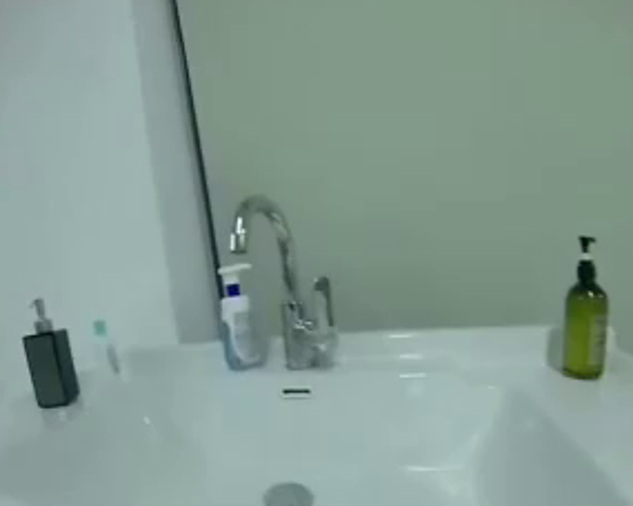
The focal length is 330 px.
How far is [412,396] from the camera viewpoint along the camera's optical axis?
0.435 m

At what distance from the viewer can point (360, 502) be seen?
13.75 inches

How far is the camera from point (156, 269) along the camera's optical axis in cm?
63.7

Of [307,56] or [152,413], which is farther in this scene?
[307,56]

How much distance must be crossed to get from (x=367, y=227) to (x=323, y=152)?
0.195m

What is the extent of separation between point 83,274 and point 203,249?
0.298m

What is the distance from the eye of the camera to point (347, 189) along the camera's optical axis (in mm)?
787

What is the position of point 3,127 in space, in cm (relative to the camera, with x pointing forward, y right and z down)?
(74.7, -86.3, -45.4)

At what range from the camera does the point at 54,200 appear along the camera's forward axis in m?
0.696

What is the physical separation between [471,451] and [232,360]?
37.1 centimetres

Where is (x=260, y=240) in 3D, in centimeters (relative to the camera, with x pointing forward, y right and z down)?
(81.1, -12.9, -3.1)

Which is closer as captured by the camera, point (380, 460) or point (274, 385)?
point (380, 460)

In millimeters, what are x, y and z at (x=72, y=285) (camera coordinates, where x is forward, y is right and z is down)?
(677, -581, 46)

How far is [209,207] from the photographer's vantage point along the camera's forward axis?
0.833m

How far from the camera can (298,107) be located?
808 mm

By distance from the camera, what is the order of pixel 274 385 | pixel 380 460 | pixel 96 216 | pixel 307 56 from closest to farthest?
pixel 380 460, pixel 274 385, pixel 96 216, pixel 307 56

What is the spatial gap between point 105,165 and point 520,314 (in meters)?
0.958

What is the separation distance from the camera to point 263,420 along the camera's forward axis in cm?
44.6

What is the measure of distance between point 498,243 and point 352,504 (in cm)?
61.2

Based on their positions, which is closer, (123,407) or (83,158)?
(123,407)

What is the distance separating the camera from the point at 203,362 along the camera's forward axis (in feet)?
1.800

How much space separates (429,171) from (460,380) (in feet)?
1.551

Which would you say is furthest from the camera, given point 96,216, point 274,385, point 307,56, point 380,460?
point 307,56
